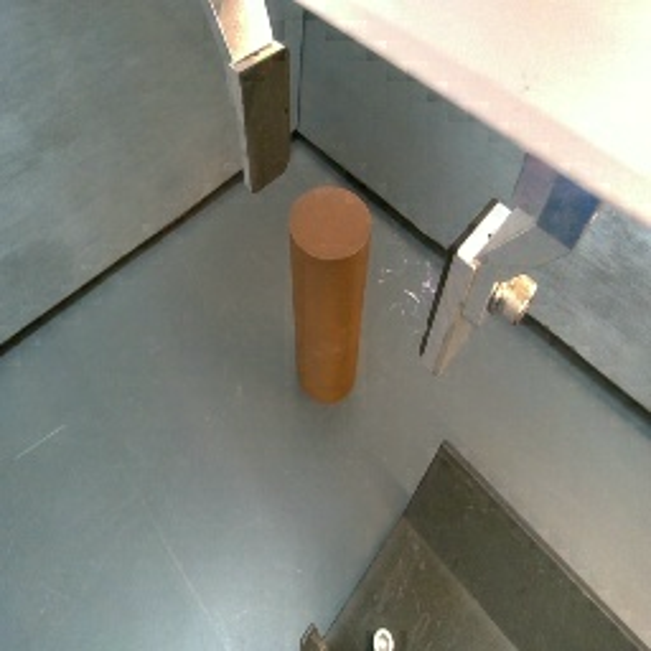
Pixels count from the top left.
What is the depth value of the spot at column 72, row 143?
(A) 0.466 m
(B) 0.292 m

(B)

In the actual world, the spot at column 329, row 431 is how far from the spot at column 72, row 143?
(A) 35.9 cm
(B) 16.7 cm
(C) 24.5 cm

(C)

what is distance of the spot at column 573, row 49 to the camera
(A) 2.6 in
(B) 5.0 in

(A)

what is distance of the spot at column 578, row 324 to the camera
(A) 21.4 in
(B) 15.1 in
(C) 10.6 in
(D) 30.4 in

(C)

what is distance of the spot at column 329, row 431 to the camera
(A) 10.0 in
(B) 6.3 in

(A)

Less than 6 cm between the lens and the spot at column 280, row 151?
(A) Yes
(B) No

(B)

